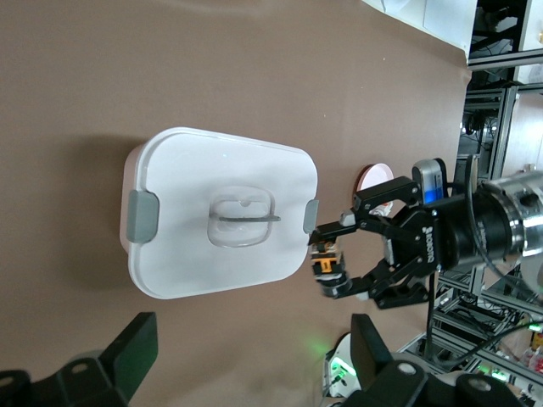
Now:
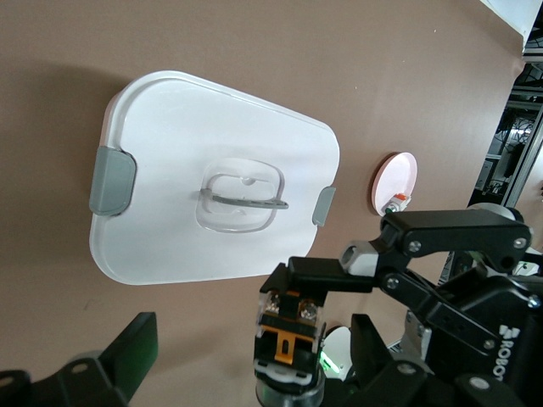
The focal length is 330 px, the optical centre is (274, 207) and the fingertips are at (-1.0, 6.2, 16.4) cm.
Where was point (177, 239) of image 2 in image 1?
[196, 256]
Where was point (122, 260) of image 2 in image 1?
[156, 278]
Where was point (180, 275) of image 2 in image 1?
[203, 287]
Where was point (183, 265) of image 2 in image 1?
[204, 278]
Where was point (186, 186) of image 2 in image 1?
[197, 212]
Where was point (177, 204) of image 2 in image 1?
[193, 228]
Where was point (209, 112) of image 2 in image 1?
[208, 153]
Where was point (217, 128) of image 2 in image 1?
[215, 165]
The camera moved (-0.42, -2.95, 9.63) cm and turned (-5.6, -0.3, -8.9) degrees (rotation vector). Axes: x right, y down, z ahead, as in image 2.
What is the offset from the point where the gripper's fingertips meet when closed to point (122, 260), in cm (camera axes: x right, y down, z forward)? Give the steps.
Same point in image 1: (156, 278)
Lens distortion: small
Without the rotation = (156, 278) rotated by (5.6, 0.3, 8.9) degrees = (153, 226)
Shift in y = 226 - 260 = -34 px
Pixels from centre = 226 - 207 = 19 px
Depth = (focal length · move down - pixels from centre · move ahead) / shift = (330 · (-2.95) - 19 · 9.63) / (-34) = (-973.5 - 182.97) / (-34) = -1156.47 / (-34) = 34.0 cm
Right of the camera ≈ -15.8 cm
Down from the camera ≈ 5.6 cm
From the fingertips = (right, down, depth) - fingertips = (-15.8, 5.6, 34.0) - (-1.0, 6.2, 16.4) = (-14.8, -0.6, 17.6) cm
If I closed now, would that point be between the fingertips? no
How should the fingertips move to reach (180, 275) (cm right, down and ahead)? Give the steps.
Same point in image 1: (203, 287)
Lens distortion: small
Without the rotation = (203, 287) rotated by (5.6, 0.3, 8.9) degrees = (197, 242)
Shift in y = 242 - 275 = -33 px
Pixels from centre = 242 - 207 = 35 px
Depth = (focal length · move down - pixels from centre · move ahead) / shift = (330 · (-2.95) - 35 · 9.63) / (-33) = (-973.5 - 337.05) / (-33) = -1310.55 / (-33) = 39.7 cm
Right of the camera ≈ -11.4 cm
Down from the camera ≈ 8.3 cm
From the fingertips = (right, down, depth) - fingertips = (-11.4, 8.3, 39.7) - (-1.0, 6.2, 16.4) = (-10.4, 2.1, 23.3) cm
If I closed now, would that point be between the fingertips? no
